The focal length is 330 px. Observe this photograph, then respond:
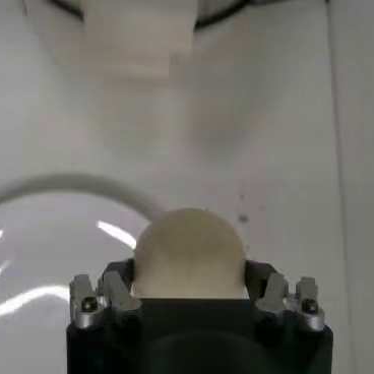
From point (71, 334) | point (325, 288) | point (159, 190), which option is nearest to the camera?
point (71, 334)

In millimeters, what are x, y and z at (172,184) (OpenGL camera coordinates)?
(-20, 3, -432)

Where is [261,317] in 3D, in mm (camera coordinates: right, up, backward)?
(34, -59, -151)

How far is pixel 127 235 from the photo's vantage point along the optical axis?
396 millimetres

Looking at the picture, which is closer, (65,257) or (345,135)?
(65,257)

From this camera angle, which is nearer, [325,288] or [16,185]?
[16,185]

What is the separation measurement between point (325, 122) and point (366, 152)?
75 mm

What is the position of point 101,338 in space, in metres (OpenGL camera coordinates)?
(-0.036, -0.063, -0.136)

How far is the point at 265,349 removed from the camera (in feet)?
0.446

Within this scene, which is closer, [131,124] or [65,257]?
[65,257]

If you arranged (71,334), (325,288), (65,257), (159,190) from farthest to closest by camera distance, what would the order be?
(325,288)
(159,190)
(65,257)
(71,334)

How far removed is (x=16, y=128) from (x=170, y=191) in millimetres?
204

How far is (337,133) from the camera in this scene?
1.616 feet

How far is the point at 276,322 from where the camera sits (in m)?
0.149

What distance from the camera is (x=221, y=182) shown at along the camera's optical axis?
1.467 feet

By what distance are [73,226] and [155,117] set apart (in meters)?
0.173

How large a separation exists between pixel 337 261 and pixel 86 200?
0.349 meters

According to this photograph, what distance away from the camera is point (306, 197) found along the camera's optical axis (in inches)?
18.58

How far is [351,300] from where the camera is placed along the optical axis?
467 millimetres

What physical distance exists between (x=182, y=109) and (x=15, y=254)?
0.899ft

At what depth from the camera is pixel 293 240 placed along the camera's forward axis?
46.2cm

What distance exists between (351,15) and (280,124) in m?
0.183

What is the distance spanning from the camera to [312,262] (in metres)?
0.464
